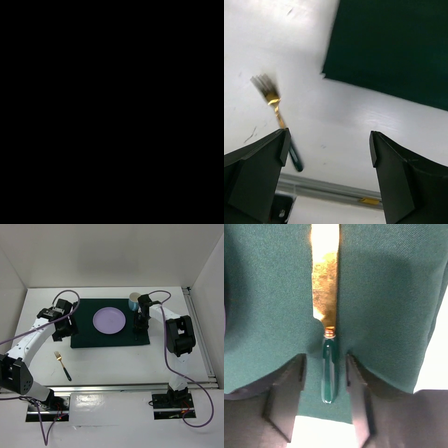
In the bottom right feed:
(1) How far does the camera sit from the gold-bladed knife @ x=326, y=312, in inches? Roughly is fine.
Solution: 5 in.
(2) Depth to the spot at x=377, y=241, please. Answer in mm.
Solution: 99 mm.
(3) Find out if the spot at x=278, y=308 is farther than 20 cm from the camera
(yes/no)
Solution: No.
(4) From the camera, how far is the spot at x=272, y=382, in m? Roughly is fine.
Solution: 0.09 m.
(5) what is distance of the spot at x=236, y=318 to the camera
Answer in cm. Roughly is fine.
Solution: 15 cm.
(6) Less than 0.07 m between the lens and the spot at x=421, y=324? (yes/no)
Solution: No.
